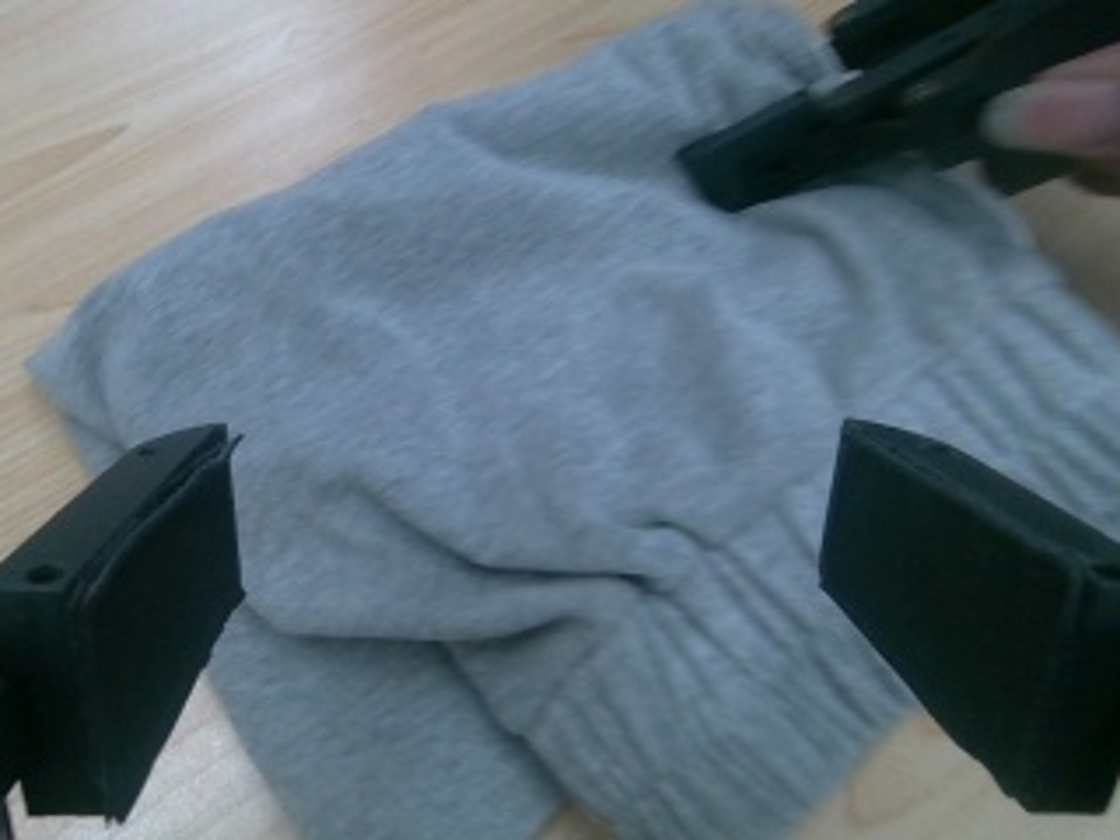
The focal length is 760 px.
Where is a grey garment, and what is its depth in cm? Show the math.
Position in the image: (537, 362)
Opposite edges: (452, 105), (839, 783)
Span in the image = √((839 - 452)² + (783 - 105)²) = 781 px
True span ≈ 19.3 cm
Distance = focal length × true span / span in the image = 760 × 19.3 / 781 = 18.8 cm
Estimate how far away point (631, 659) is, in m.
0.159
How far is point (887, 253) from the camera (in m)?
0.205
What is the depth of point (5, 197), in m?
0.227
